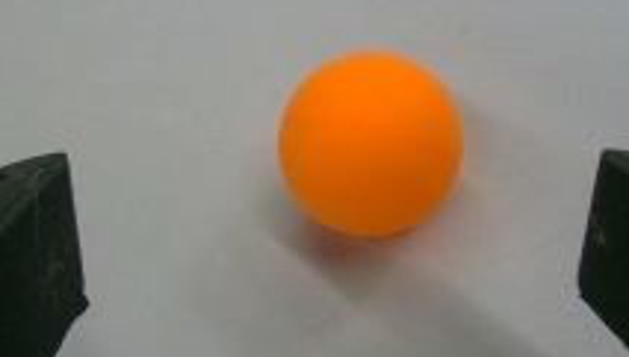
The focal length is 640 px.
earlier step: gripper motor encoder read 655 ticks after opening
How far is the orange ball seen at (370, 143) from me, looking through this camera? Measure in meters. 0.128 m
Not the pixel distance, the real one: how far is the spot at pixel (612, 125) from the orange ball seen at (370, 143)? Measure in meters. 0.064 m
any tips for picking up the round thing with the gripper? grip gently so it doesn't roll
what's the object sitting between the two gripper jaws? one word ball
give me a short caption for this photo orange ball between dark gripper jaws
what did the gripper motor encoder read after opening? it read 655 ticks.
